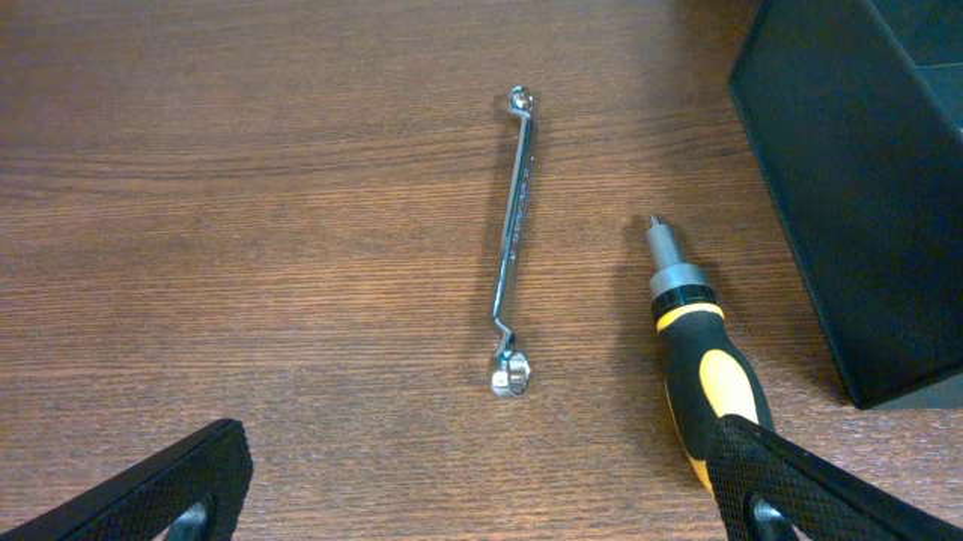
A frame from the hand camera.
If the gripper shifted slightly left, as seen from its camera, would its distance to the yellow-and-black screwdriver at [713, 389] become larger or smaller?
Larger
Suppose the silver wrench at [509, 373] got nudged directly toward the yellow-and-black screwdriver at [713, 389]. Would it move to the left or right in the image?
Right
